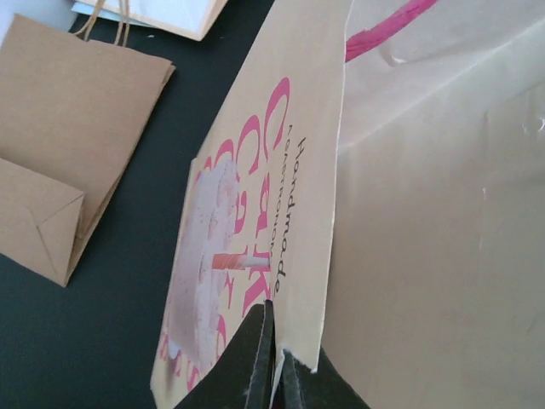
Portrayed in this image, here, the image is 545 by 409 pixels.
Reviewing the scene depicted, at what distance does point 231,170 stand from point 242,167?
1.9 cm

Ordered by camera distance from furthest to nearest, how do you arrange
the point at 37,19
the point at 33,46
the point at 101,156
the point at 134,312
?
the point at 37,19 > the point at 33,46 > the point at 101,156 > the point at 134,312

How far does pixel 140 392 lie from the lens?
1.096 ft

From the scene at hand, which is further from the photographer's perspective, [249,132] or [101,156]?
[101,156]

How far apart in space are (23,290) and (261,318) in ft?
1.454

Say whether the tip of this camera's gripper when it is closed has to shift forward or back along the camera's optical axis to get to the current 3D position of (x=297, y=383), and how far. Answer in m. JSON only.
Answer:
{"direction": "back", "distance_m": 0.040}

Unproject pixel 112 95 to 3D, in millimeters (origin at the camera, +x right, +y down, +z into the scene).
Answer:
(-209, -143, 431)

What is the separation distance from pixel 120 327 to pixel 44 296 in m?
0.113

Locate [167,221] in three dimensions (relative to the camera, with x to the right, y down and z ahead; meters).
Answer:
(-0.122, 0.017, 0.381)

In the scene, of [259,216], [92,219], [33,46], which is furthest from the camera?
[33,46]

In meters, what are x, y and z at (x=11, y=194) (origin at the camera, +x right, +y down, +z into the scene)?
(-0.324, -0.014, 0.407)

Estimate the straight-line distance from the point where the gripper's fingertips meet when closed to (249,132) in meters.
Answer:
0.088

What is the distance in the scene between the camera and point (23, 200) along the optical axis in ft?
1.313

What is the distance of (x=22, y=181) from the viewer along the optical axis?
40.1 cm

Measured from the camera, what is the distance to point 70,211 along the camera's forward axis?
0.376 metres

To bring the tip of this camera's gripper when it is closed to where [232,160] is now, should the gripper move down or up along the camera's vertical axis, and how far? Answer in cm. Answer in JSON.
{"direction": "up", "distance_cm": 5.7}

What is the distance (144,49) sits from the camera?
18.26 inches

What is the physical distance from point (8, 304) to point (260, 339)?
46.4cm

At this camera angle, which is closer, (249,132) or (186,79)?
(249,132)

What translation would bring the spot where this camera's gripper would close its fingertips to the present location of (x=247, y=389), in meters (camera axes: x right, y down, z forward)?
(-0.005, -0.003, -0.042)

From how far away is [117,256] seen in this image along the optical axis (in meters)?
0.383

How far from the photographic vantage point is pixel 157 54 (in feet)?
1.495

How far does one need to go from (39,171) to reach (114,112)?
0.124 meters

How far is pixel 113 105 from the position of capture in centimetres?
42.8

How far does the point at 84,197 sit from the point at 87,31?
0.262 m

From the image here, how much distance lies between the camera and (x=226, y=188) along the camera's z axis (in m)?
0.176

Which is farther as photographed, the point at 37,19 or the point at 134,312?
the point at 37,19
